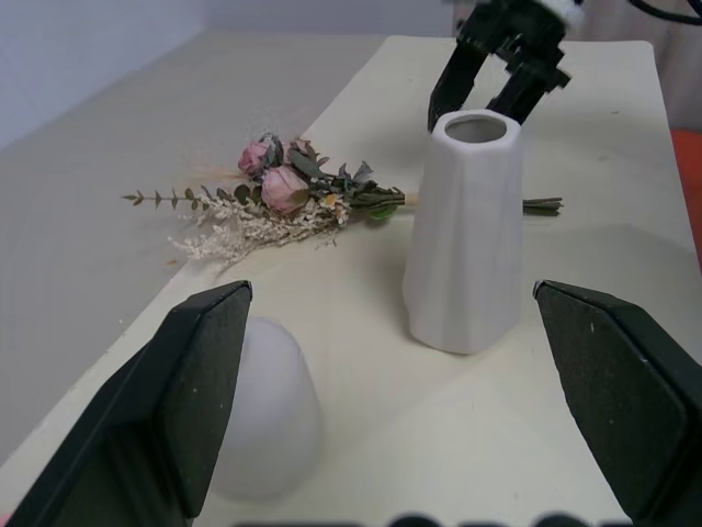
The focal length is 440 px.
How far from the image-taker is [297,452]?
0.740 feet

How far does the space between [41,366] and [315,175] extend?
0.242 meters

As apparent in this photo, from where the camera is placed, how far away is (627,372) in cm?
6.9

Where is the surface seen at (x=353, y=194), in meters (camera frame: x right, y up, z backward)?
(0.002, 0.059, -0.360)

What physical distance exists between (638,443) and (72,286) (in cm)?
39.5

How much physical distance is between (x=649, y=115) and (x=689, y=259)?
22.7 cm

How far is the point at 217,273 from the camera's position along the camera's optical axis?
0.349 m

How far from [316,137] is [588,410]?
0.440 metres

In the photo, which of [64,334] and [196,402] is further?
[64,334]

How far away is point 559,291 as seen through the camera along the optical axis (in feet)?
0.307

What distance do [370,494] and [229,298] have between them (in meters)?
0.179

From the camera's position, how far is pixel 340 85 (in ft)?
1.895

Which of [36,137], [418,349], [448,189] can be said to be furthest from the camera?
[36,137]

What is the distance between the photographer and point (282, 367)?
0.632 ft

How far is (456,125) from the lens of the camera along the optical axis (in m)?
0.219

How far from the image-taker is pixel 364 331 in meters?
0.296

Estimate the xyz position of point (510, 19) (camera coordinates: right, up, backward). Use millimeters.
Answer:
(104, 161, -279)

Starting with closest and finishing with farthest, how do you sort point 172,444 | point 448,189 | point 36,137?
point 172,444 < point 448,189 < point 36,137

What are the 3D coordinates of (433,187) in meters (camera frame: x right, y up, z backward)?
(0.042, 0.040, -0.221)

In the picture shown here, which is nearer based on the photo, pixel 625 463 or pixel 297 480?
pixel 625 463

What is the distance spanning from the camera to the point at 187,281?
13.59 inches

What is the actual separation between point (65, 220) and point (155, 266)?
134mm

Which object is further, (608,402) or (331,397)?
(331,397)
